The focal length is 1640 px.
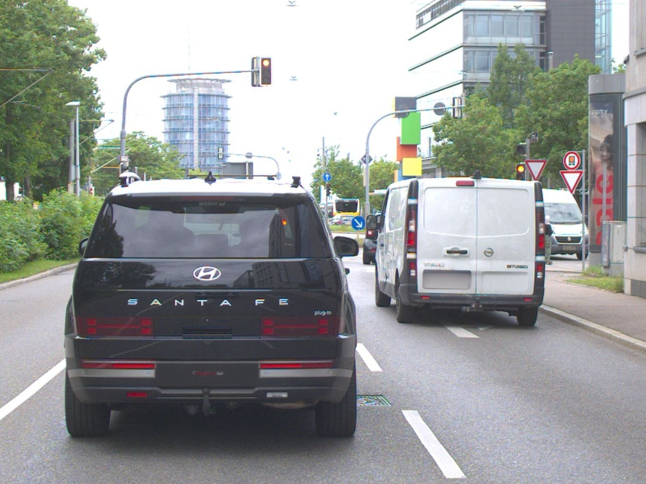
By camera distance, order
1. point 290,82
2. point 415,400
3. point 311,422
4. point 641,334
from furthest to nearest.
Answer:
point 290,82, point 641,334, point 415,400, point 311,422

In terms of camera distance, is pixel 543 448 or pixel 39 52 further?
pixel 39 52

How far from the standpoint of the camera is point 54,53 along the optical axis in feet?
228

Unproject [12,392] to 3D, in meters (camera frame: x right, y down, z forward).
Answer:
(-2.62, 1.26, 13.73)

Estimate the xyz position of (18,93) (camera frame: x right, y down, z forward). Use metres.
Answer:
(-12.90, -6.27, 69.01)

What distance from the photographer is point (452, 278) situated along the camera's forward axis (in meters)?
20.6

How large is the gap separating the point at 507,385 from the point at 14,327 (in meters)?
8.56

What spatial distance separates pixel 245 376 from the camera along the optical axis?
9.57 meters

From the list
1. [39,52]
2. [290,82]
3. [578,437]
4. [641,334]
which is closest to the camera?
[578,437]

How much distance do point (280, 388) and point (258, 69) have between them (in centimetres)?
4483

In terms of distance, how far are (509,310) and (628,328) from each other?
4.84 feet

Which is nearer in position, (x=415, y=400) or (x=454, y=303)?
(x=415, y=400)

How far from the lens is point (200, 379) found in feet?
31.6

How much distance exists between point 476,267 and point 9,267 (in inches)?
664

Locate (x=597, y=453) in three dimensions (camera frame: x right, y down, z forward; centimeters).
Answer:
(173, 133, 1041)

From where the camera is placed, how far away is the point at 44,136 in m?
77.8

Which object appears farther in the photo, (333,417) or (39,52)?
(39,52)

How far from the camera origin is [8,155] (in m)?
75.4

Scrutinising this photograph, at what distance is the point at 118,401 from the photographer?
374 inches

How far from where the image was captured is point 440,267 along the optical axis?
2076 cm

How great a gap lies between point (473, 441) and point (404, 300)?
1393 cm

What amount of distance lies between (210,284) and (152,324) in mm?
426

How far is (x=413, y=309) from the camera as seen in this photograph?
21.7m
